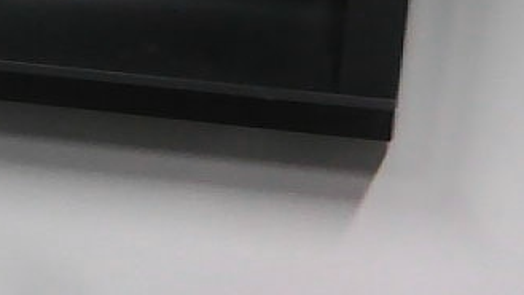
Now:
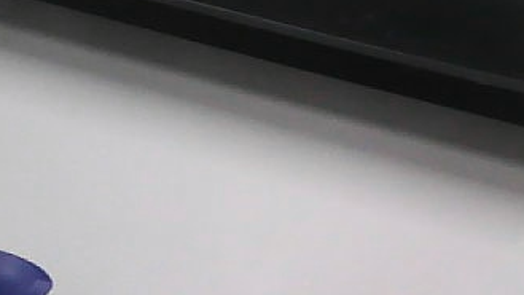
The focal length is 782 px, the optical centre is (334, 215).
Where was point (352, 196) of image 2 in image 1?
[171, 228]
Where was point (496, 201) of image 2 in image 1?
[311, 210]
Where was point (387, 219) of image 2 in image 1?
[210, 245]
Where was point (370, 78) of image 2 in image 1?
[161, 109]
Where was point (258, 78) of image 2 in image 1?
[53, 123]
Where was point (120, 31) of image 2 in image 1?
out of view
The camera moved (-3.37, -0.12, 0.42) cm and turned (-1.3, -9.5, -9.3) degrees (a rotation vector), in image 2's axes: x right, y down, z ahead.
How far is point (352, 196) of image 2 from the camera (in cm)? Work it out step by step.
In image 1: (171, 228)
Lens distortion: small
With the camera's turn undone = (171, 228) rotated by (1.3, 9.5, 9.3) degrees = (304, 195)
Parallax in x = 304 - 352 = -48 px
Pixels from centre = 304 - 334 = -30 px
Depth = (focal length × move right - pixels from centre × move ahead) / parallax = (782 × (-3.37) - (-30) × 0.42) / (-48) = (-2635.34 - (-12.6)) / (-48) = -2622.74 / (-48) = 54.6 cm
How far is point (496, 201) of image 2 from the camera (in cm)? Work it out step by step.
In image 1: (311, 210)
Lens distortion: small
With the camera's turn undone = (311, 210) rotated by (1.3, 9.5, 9.3) degrees = (443, 199)
Parallax in x = 443 - 496 = -53 px
Pixels from centre = 443 - 334 = 109 px
Depth = (focal length × move right - pixels from centre × move ahead) / parallax = (782 × (-3.37) - 109 × 0.42) / (-53) = (-2635.34 - 45.78) / (-53) = -2681.12 / (-53) = 50.6 cm
